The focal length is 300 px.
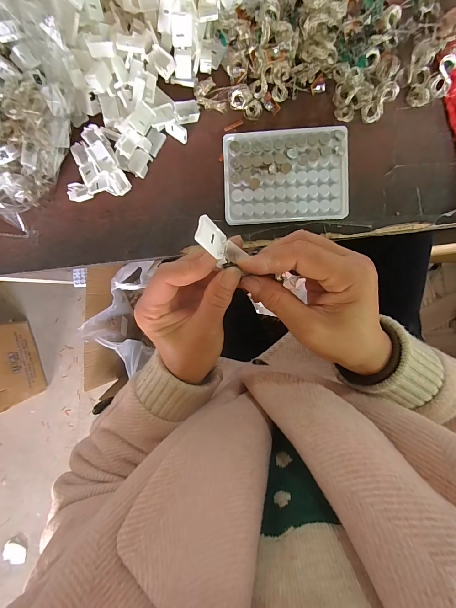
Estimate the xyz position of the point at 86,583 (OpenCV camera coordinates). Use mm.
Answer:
(-83, 162, 173)

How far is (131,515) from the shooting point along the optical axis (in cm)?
20.1

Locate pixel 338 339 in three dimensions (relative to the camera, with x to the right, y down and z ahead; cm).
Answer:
(7.7, 2.5, 20.8)

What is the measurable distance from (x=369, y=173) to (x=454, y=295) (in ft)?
2.57

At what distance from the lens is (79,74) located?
29.6 cm

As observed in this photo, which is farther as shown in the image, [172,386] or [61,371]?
[61,371]

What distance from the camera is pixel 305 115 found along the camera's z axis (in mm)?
332

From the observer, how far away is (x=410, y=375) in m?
0.23

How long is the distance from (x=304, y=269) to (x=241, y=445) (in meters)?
0.14

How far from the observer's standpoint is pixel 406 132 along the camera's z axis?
32.6 cm

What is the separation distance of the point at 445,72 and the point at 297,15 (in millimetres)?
160

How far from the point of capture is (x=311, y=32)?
0.978ft

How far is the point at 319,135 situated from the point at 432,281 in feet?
2.70

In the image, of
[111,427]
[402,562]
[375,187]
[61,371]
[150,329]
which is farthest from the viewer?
[61,371]

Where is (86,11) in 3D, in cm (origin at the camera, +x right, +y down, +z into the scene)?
(-14.0, -28.8, 29.3)

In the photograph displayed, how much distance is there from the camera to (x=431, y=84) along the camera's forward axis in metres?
0.31

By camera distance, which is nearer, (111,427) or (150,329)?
(150,329)

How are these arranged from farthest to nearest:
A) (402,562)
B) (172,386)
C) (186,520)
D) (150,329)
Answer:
1. (172,386)
2. (150,329)
3. (186,520)
4. (402,562)

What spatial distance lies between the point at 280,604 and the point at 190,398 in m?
0.15

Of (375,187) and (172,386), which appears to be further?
(375,187)

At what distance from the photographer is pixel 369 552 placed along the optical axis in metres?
0.15

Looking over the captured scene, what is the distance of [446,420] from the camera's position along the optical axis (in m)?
0.25

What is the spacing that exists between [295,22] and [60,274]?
857 mm
